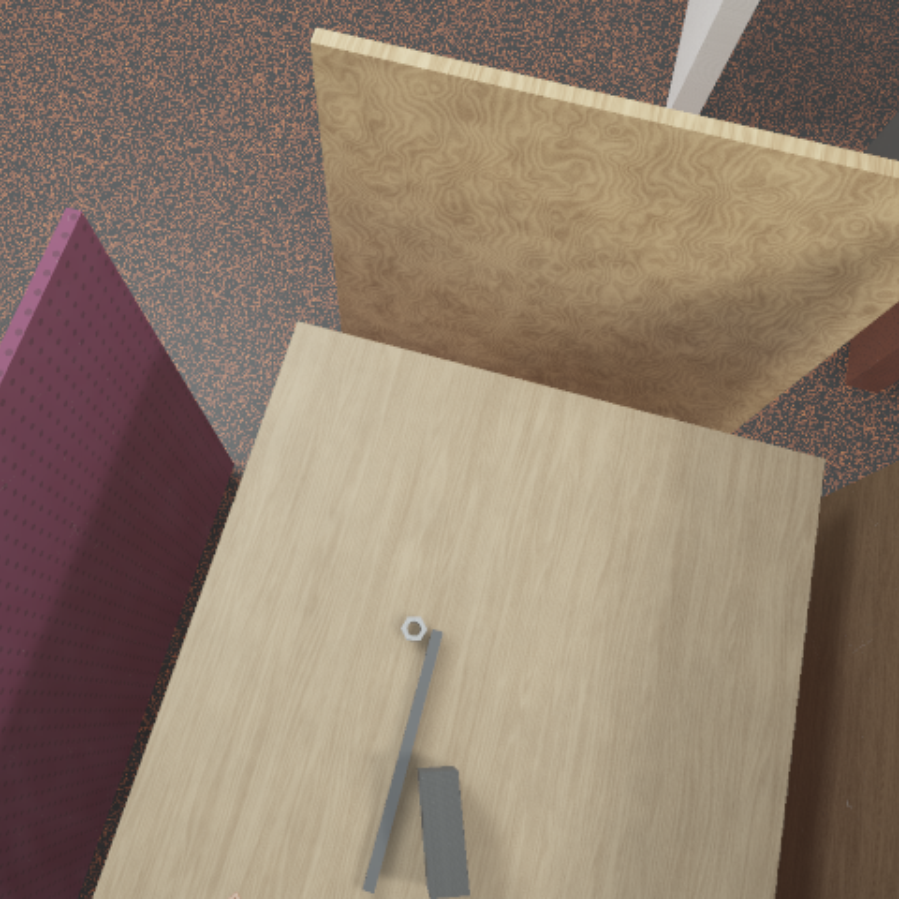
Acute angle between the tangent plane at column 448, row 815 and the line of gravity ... 90 deg
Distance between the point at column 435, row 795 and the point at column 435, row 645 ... 159mm
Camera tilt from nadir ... 19 deg
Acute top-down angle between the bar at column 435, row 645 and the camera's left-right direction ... 75 deg
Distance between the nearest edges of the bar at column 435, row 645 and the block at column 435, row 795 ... 11mm
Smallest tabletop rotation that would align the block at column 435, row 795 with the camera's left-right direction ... 84 deg
